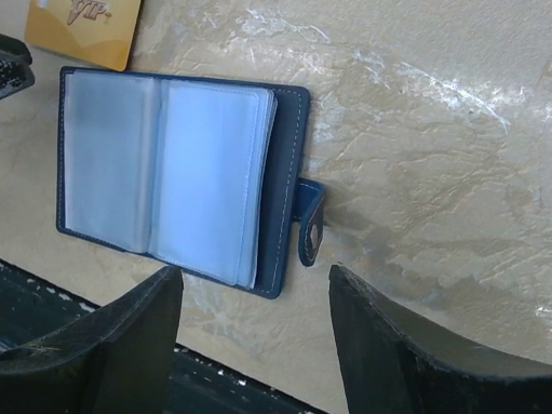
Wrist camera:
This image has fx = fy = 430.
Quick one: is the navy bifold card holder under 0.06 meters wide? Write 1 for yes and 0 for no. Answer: 0
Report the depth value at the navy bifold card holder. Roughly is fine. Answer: about 0.22 meters
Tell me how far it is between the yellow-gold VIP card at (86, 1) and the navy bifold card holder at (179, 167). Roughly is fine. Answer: about 0.11 meters
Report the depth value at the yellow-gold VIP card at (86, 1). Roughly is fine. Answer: about 0.24 meters
